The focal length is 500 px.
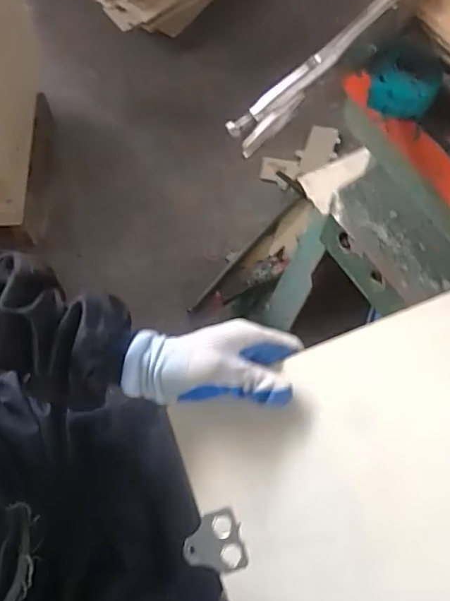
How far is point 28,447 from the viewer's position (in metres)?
0.494

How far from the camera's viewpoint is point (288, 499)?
1.272ft

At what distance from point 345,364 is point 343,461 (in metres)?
0.077

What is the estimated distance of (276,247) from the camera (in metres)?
1.463

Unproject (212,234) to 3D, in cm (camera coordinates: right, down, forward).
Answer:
(-3.3, -16.9, 148.7)

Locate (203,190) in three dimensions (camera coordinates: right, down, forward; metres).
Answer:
(-0.060, -0.297, 1.517)

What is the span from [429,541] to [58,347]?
0.330m

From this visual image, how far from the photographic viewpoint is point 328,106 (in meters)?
1.771

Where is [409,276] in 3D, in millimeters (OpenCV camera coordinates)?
(216, -21, 595)

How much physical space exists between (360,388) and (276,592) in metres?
0.175

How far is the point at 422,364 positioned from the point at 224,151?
4.210 feet

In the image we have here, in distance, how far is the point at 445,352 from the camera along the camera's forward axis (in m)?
0.383

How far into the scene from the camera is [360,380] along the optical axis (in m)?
0.394

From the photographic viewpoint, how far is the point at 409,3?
520 mm

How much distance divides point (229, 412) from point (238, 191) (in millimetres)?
1172

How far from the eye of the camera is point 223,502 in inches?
15.58

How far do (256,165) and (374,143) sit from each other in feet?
3.174

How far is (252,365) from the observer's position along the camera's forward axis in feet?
1.343
